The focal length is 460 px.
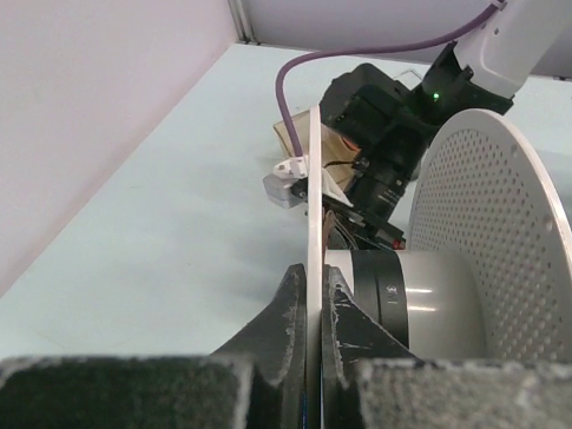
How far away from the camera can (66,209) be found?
2.415ft

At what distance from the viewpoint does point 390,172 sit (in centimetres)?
46.1

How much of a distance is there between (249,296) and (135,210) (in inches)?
10.11

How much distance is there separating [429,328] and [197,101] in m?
0.79

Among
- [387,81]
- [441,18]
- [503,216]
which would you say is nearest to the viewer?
[503,216]

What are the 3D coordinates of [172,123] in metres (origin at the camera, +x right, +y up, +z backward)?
(-0.203, 0.165, -0.851)

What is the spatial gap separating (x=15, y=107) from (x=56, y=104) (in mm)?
59

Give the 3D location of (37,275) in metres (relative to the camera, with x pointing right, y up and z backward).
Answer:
(-0.352, -0.087, -0.677)

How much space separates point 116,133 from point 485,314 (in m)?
0.74

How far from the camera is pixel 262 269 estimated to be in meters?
0.61

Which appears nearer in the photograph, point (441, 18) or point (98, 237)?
point (98, 237)

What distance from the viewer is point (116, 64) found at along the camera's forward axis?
2.494ft

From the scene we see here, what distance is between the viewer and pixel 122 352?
56.8 centimetres

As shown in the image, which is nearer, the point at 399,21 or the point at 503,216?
the point at 503,216

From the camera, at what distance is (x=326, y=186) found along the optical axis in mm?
446

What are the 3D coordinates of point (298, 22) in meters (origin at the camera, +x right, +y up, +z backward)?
(0.028, 0.399, -0.963)

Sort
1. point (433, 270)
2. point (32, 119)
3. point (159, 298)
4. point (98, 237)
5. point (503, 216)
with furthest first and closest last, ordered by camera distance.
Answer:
point (98, 237)
point (32, 119)
point (159, 298)
point (433, 270)
point (503, 216)

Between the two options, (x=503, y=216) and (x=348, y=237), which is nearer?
(x=503, y=216)

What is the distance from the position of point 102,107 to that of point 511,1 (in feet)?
2.02

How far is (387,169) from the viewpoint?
0.46 metres

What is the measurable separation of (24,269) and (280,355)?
2.365ft

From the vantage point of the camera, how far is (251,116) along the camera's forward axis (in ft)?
2.69

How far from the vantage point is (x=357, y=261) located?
0.582ft
